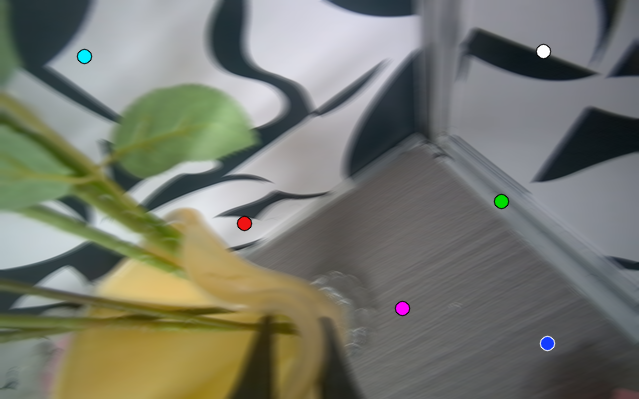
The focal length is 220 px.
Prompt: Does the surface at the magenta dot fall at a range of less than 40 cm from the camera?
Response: Yep

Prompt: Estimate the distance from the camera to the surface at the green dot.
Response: Around 28.4 cm

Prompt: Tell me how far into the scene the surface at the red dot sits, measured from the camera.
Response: Around 36.1 cm

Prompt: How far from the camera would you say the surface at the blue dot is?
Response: Around 20.0 cm

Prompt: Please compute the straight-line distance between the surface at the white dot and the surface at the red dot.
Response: Around 38.0 cm

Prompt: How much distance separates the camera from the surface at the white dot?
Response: Around 19.0 cm

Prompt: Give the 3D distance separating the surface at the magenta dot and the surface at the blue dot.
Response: Around 12.1 cm

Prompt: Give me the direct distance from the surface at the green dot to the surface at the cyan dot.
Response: Around 44.5 cm

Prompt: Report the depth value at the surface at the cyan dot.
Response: Around 17.0 cm

